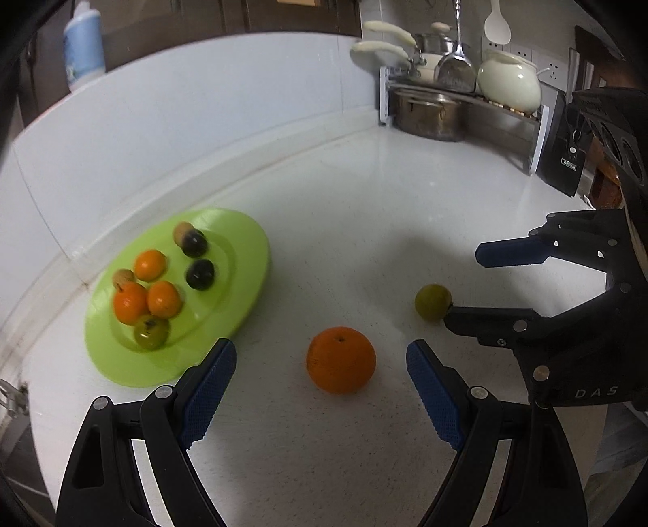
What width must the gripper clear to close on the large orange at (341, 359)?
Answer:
Somewhere near 1.6 inches.
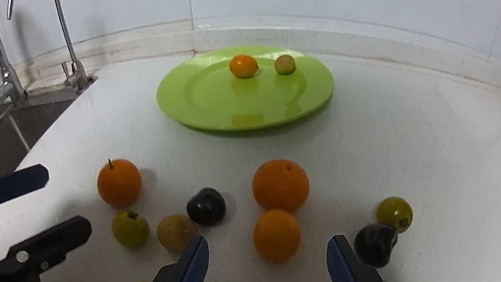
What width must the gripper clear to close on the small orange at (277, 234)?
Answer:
Somewhere near 1.2 inches.
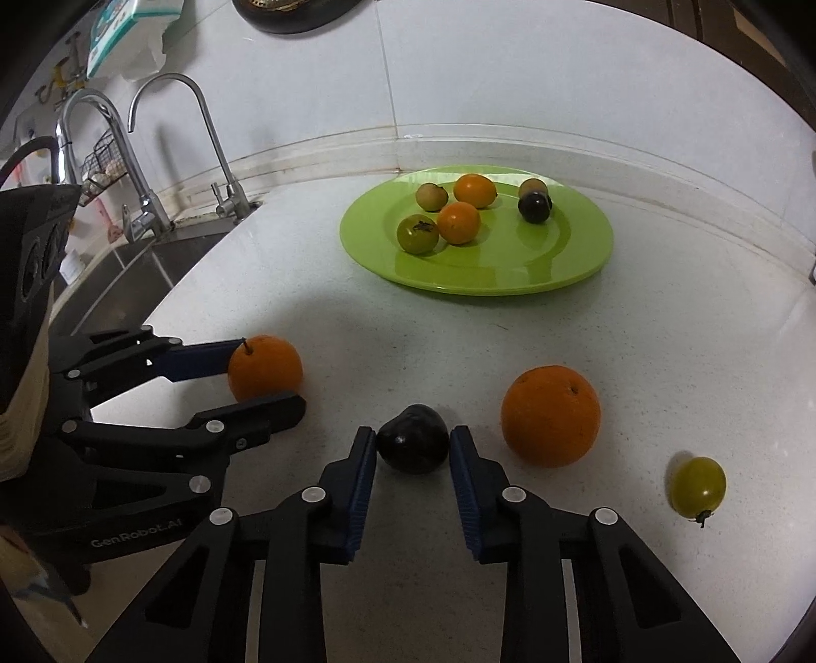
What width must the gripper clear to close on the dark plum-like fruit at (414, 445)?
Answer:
Somewhere near 1.1 inches.
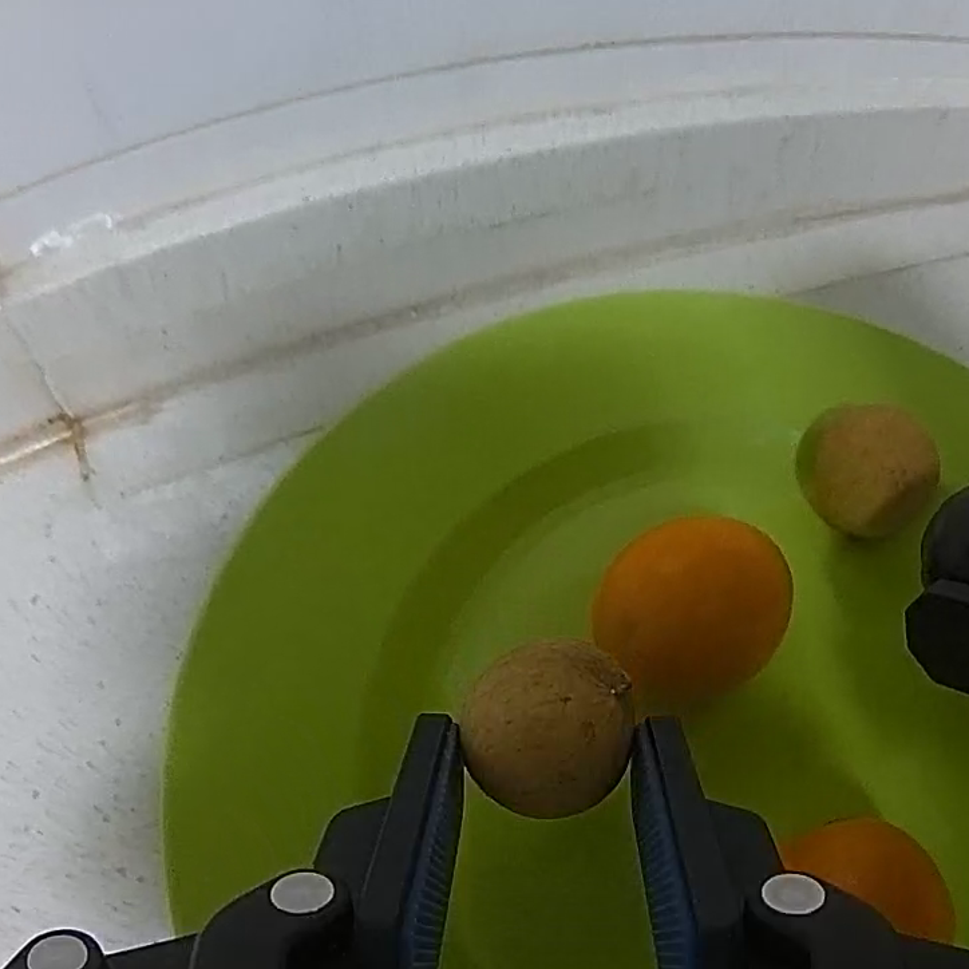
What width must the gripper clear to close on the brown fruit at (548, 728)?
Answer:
Somewhere near 1.0 inches.
